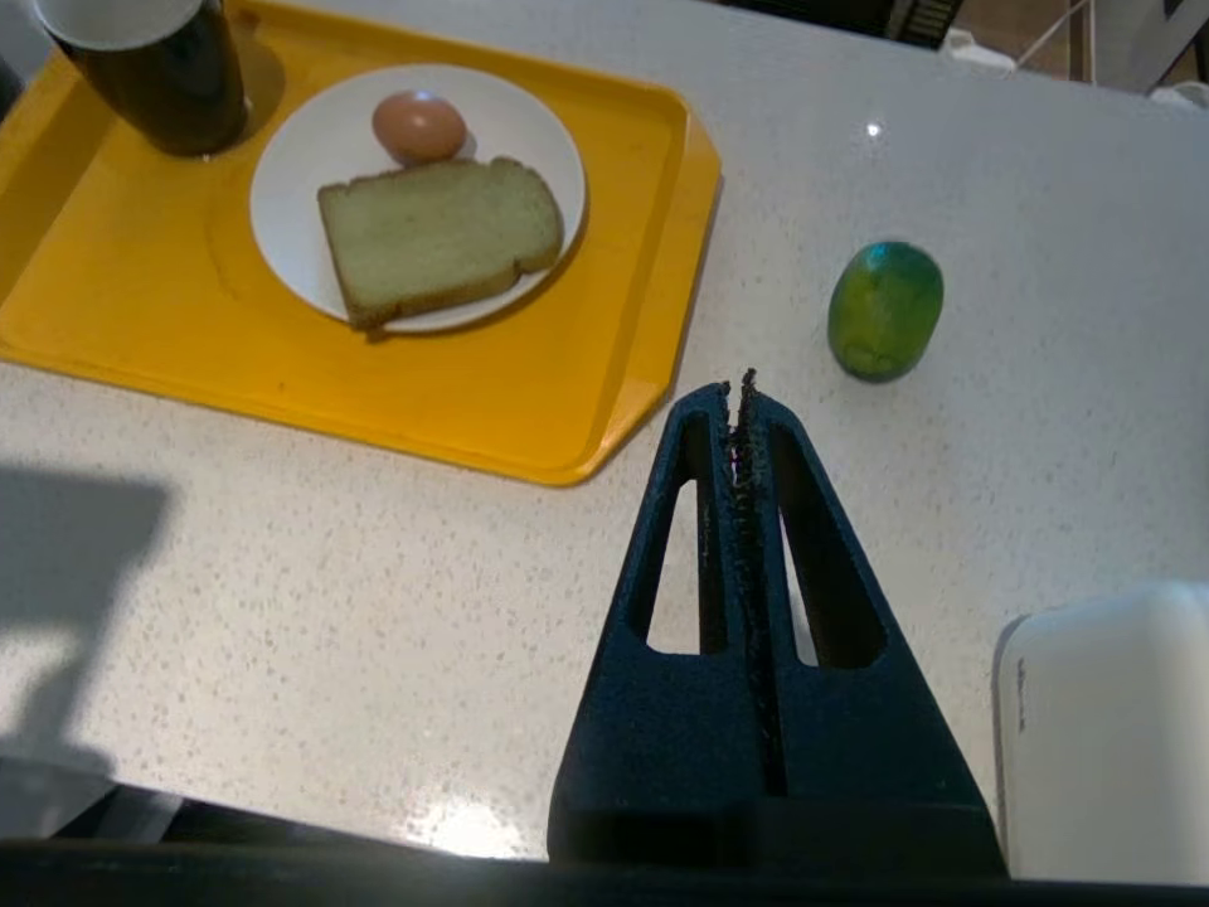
### Which of the two, the egg or the bread, is physically smaller?
egg

### answer left or right: which way must the egg move to be horizontally centred in the image?
right

### Horizontally speaking, does the plate near (x=321, y=153) need to move left or right to be in the middle of the image?
right

